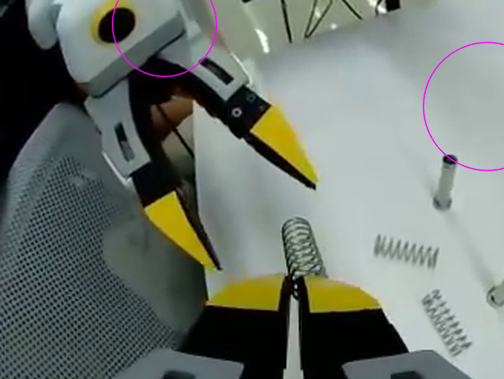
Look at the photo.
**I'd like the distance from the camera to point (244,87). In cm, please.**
around 18.4cm

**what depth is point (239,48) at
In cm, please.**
around 237.0cm

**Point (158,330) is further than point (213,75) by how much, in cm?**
around 6.5cm

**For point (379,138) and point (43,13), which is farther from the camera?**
point (379,138)

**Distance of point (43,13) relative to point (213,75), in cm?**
around 11.4cm

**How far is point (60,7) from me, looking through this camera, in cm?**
around 13.6cm

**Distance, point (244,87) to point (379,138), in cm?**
around 18.8cm

